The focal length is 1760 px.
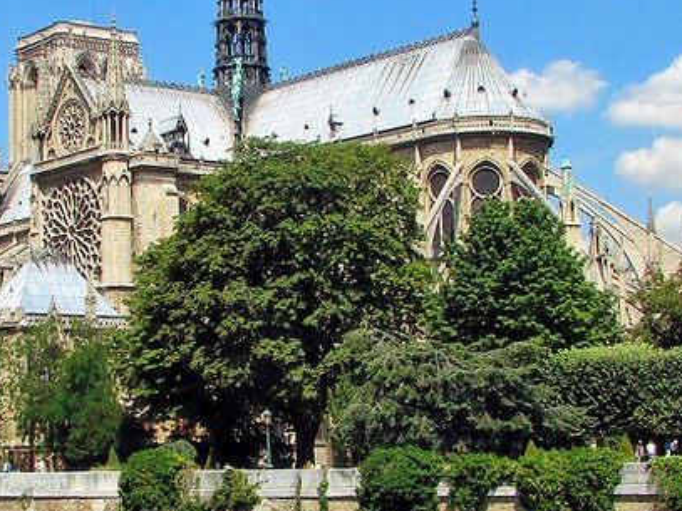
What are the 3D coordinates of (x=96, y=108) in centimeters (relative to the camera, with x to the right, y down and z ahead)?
(-1097, -662, 7848)

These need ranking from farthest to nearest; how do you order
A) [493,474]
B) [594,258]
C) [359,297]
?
1. [594,258]
2. [359,297]
3. [493,474]

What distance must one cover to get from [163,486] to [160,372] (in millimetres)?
10496

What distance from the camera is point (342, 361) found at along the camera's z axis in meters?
46.6

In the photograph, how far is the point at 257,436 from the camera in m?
52.6

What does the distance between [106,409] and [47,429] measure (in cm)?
220

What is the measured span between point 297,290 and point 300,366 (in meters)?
2.19

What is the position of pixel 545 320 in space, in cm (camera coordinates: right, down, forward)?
(582, 186, 5054)

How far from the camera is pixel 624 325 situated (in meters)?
65.7

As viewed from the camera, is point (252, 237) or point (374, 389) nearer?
point (374, 389)

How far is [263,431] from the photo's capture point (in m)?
52.0

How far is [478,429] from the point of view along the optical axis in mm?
40309

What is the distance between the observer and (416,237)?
53.1 m

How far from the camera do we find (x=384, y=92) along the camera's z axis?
79.6m

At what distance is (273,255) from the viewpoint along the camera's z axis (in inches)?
1966

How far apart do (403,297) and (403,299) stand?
0.06 metres

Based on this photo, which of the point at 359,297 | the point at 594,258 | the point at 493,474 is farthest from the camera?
the point at 594,258

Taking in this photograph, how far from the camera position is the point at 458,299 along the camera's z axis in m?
50.9

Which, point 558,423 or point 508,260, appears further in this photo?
point 508,260

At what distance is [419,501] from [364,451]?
4.61 meters

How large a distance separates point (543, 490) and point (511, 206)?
23654 millimetres

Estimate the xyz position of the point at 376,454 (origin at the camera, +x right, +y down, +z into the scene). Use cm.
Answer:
(75, 426, 3767)

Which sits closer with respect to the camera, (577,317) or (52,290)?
(577,317)
